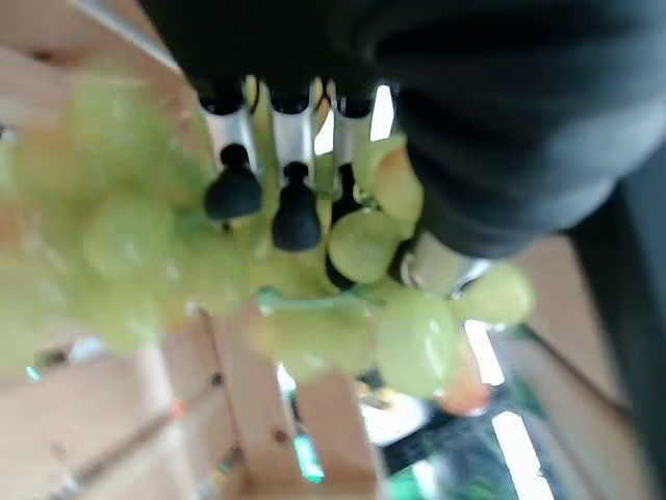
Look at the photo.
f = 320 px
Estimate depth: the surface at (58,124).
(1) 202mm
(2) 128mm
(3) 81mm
2
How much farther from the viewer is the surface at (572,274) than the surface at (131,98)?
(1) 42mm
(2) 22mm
2
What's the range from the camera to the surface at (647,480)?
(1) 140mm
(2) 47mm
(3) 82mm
1
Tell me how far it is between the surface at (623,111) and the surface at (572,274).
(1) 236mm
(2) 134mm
2
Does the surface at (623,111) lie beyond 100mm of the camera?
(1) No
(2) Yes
1
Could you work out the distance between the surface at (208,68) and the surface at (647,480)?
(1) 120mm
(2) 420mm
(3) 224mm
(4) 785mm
3
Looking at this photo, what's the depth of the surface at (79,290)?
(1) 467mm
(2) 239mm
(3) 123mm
3
